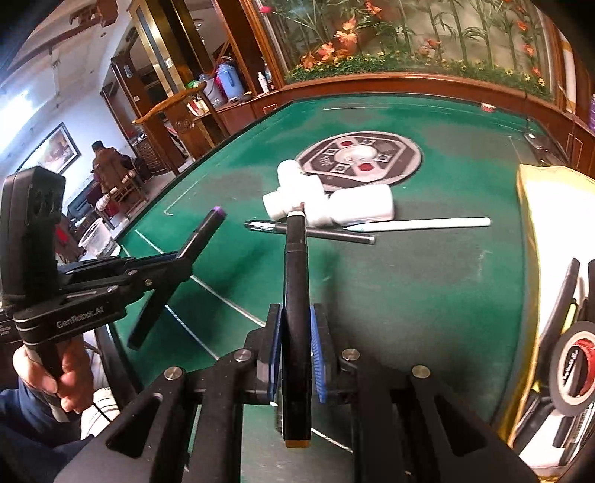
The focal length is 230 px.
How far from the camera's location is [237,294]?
0.20 metres

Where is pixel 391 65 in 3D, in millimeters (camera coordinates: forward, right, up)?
(882, 531, 1039)

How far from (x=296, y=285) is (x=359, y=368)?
0.210 feet

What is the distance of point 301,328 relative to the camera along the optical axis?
11.1cm

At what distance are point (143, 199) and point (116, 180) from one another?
59.4 cm

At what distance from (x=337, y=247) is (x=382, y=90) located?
1261mm

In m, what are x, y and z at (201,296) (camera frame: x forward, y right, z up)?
(0.217, -0.097, -0.047)

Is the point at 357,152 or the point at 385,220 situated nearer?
the point at 385,220

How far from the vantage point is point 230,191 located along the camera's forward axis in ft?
1.14

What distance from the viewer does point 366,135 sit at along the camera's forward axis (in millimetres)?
349

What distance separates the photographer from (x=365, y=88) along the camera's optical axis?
40.45 inches

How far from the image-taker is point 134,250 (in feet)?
1.11

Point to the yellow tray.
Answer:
[527, 223]

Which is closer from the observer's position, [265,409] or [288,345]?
[288,345]

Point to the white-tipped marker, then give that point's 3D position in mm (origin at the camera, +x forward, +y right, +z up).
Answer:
[295, 282], at (128, 0, -18)

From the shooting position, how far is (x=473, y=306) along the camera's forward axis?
128 mm

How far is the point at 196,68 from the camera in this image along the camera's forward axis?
157.1 cm

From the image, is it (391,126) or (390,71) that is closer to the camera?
(391,126)

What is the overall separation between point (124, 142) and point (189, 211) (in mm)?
4828
